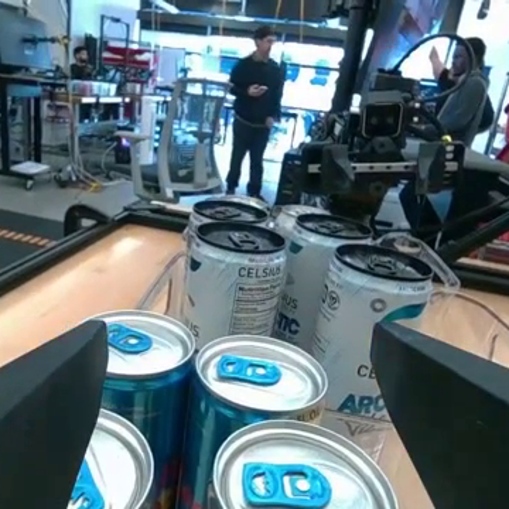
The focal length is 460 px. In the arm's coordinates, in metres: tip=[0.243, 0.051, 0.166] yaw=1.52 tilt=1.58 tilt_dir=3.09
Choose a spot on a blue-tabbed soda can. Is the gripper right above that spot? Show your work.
Blue-tabbed soda can: at (150, 340)
Going straight down, the gripper lands at: (228, 497)
Gap right in the picture: about -0.031 m
Gap up in the picture: about 0.077 m
Picture right, in the arm's axes = (cos(yaw), sin(yaw)) = (cos(1.52), sin(1.52)) = (0.051, 0.999)
Picture up, in the arm's axes = (-sin(yaw), cos(yaw)) = (-0.999, 0.051)
Move = gap right * picture right + gap up * picture up = -0.031 * (0.051, 0.999) + 0.077 * (-0.999, 0.051) = (-0.079, -0.027) m
New position = tip + move = (0.243, 0.051) + (-0.079, -0.027) = (0.164, 0.024) m
Distance to move = sqrt((-0.079)^2 + (-0.027)^2) = 0.083 m
Lined up (within 0.02 m)? 0.083 >= 0.02, so no
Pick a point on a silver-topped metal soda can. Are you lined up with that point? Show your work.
Silver-topped metal soda can: at (287, 465)
Going straight down, the gripper lands at: (228, 497)
Gap right in the picture: about 0.017 m
Gap up in the picture: about 0.011 m
Picture right, in the arm's axes = (cos(yaw), sin(yaw)) = (cos(1.52), sin(1.52)) = (0.051, 0.999)
Picture up, in the arm's axes = (-sin(yaw), cos(yaw)) = (-0.999, 0.051)
Move = gap right * picture right + gap up * picture up = 0.017 * (0.051, 0.999) + 0.011 * (-0.999, 0.051) = (-0.010, 0.018) m
New position = tip + move = (0.243, 0.051) + (-0.010, 0.018) = (0.233, 0.069) m
Distance to move = sqrt((-0.010)^2 + 0.018^2) = 0.021 m
Lined up (within 0.02 m)? 0.021 >= 0.02, so no
